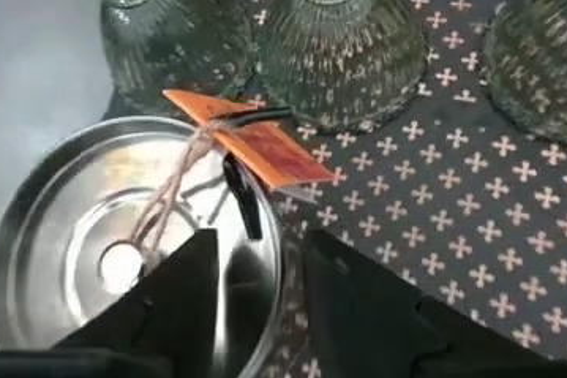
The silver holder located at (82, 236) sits 44 mm from the gripper's fingertips.
